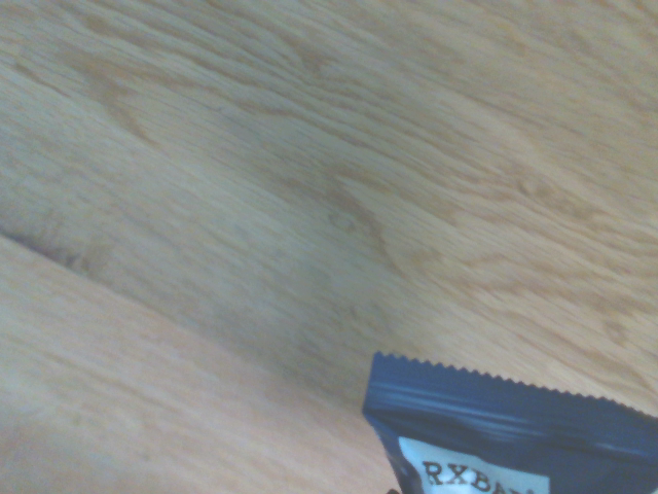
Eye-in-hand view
<question>How far off is the spot at (x=459, y=260) from the spot at (x=343, y=36)?
Options: 3 inches | 5 inches | 9 inches | 2 inches</question>
<answer>3 inches</answer>
<question>How much distance separates the camera from the spot at (x=360, y=241)?
Options: 5 inches | 8 inches</question>
<answer>8 inches</answer>
<question>Find the distance between the spot at (x=360, y=241) and the spot at (x=379, y=168). Roughly is fine.</question>
<answer>1 inch</answer>
<question>What's the range from the camera to the spot at (x=343, y=36)?
Options: 8 inches | 13 inches</question>
<answer>8 inches</answer>
<question>How far is the spot at (x=303, y=212) from me, looking through this camera?
Options: 4 inches | 8 inches</question>
<answer>8 inches</answer>
<question>What's the depth of the spot at (x=292, y=208) in this frame?
Options: 17 inches | 8 inches | 4 inches | 35 inches</question>
<answer>8 inches</answer>
<question>How far from the camera would you say the spot at (x=379, y=168) is?
Options: 4 inches | 8 inches</question>
<answer>8 inches</answer>
<question>What's the camera's distance to the spot at (x=459, y=260)?
Options: 8 inches | 5 inches</question>
<answer>8 inches</answer>
